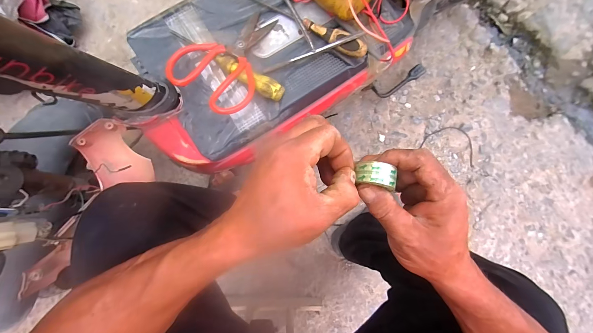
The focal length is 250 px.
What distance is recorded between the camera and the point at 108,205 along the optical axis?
0.29 m

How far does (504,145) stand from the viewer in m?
0.85

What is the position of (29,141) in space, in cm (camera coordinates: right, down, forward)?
(-36.9, -3.5, 34.9)

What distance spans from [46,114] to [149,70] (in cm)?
18.4

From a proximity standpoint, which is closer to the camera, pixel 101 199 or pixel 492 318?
pixel 492 318

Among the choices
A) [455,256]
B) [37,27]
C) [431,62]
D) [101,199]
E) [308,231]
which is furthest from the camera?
[431,62]

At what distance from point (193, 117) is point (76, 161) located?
0.21 m

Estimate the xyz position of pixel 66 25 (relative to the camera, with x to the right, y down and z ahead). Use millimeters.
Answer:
(-634, -390, 699)

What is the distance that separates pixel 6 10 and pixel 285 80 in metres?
0.69

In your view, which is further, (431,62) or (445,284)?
(431,62)

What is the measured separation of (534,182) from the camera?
85.1cm

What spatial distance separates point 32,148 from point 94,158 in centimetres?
7.2

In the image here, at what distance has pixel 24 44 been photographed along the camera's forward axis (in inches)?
7.89

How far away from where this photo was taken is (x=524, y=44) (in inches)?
36.31

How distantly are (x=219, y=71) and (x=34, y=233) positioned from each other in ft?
1.04

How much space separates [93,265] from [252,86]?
30.0cm

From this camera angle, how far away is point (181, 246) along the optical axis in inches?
8.48

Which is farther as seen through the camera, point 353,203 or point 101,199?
point 101,199

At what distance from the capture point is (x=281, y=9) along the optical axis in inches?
17.02

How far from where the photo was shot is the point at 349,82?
472mm

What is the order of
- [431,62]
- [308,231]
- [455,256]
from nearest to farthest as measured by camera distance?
[308,231] → [455,256] → [431,62]

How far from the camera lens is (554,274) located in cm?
83.5

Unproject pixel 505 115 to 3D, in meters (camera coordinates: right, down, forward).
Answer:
(0.715, -0.174, 0.863)
